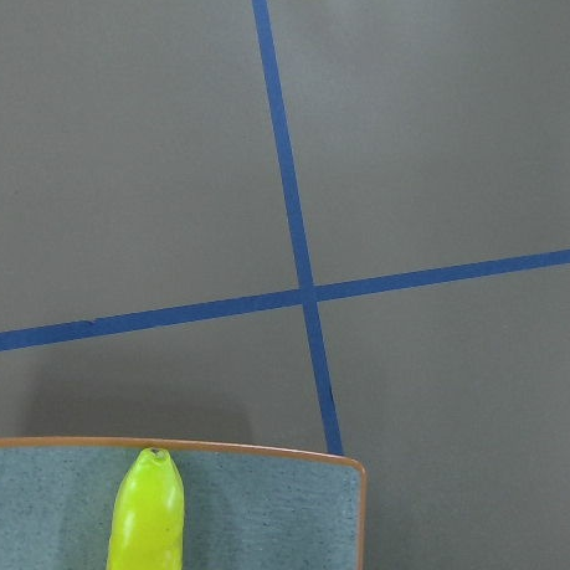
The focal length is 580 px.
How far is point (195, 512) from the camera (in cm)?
29.0
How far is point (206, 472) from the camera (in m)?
0.29
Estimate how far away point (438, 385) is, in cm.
39.1
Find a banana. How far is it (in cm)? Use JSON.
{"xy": [150, 498], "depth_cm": 25.4}
